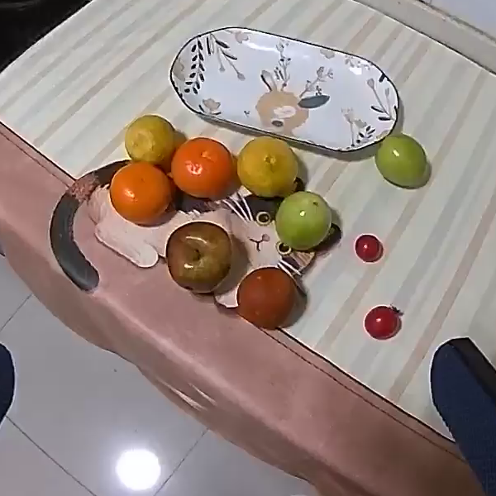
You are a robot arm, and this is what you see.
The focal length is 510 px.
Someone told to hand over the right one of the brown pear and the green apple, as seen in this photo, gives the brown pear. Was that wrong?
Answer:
yes
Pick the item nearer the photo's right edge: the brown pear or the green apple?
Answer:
the green apple
